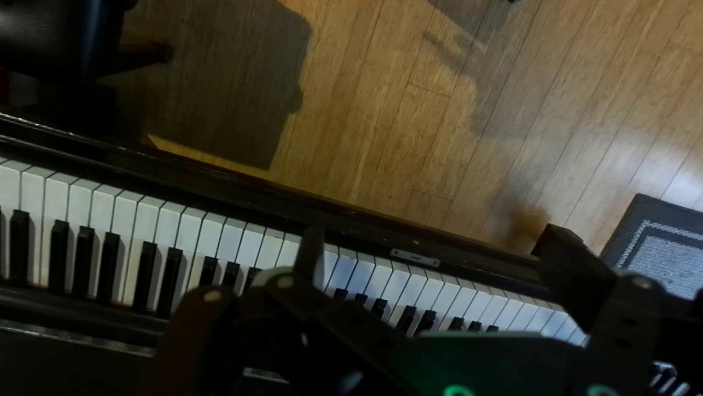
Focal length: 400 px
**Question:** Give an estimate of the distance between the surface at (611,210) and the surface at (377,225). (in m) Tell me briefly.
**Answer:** It's about 1.20 metres.

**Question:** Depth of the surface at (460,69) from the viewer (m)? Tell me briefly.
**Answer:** It's 1.16 metres away.

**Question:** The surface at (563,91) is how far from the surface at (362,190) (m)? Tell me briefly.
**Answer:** Somewhere around 0.67 metres.

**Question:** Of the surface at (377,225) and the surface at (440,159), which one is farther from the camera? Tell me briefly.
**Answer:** That's the surface at (440,159).

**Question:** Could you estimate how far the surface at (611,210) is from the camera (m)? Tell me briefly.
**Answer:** Estimated at 1.39 metres.

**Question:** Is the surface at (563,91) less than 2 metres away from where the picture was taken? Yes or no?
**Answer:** Yes

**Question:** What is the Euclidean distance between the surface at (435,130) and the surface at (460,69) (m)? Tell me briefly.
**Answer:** It comes to 0.18 metres.

